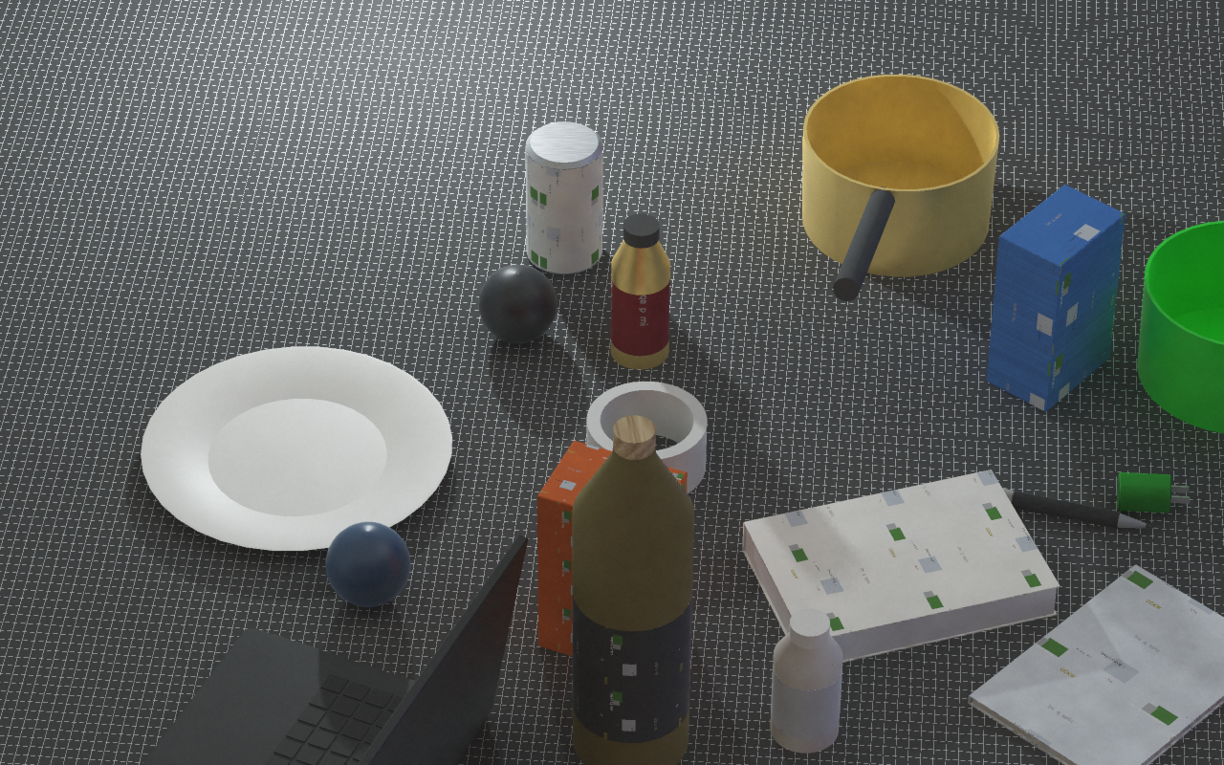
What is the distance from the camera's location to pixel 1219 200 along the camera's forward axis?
11.698 ft

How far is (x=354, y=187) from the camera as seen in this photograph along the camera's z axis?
3.572 meters

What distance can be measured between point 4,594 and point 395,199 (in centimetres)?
58.7

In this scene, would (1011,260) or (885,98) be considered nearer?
(1011,260)

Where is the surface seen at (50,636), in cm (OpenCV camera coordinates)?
(-43.8, 19.8, 313.2)

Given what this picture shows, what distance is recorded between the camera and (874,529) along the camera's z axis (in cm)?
318.6

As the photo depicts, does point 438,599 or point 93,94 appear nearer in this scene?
point 438,599

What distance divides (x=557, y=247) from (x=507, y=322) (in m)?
0.117

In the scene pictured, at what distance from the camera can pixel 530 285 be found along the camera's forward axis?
3368mm

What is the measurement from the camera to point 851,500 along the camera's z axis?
126.43 inches

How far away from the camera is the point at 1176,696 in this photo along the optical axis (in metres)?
3.075

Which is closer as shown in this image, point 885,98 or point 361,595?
point 361,595

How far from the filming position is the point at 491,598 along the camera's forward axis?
289.7 cm

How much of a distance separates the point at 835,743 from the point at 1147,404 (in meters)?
0.484

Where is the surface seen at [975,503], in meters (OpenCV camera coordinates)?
(0.291, 0.097, 3.210)

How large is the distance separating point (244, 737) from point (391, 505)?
280 mm

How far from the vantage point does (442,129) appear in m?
3.639
